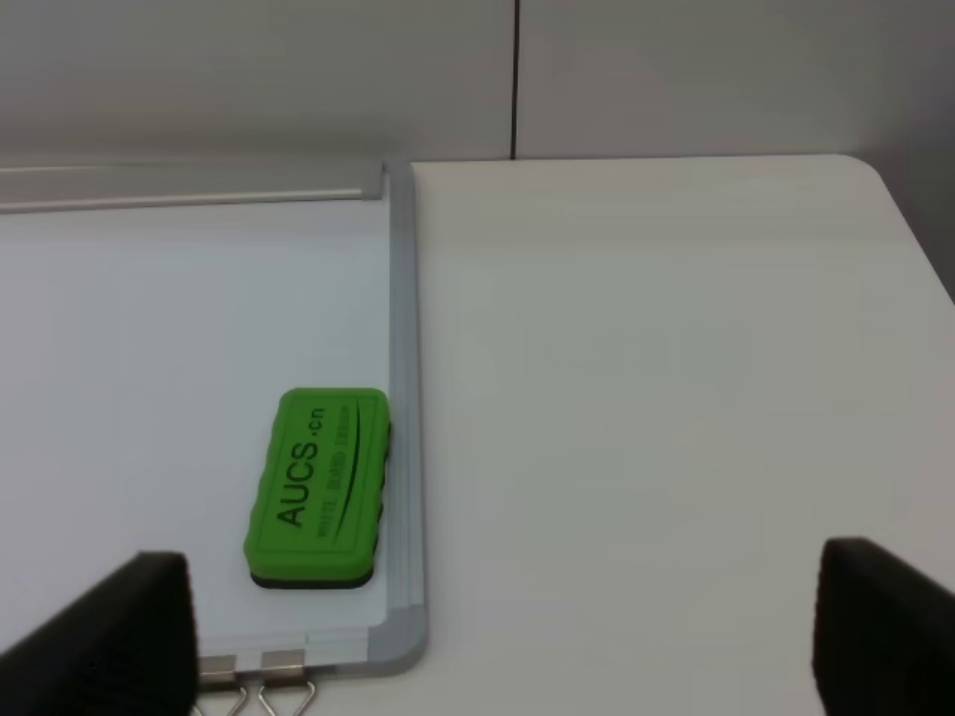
6.9 inches forward along the gripper axis — would that still leave it short of the green eraser? Yes
The gripper needs to line up with the green eraser; what side-to-side move does that take? Left: 2.8 inches
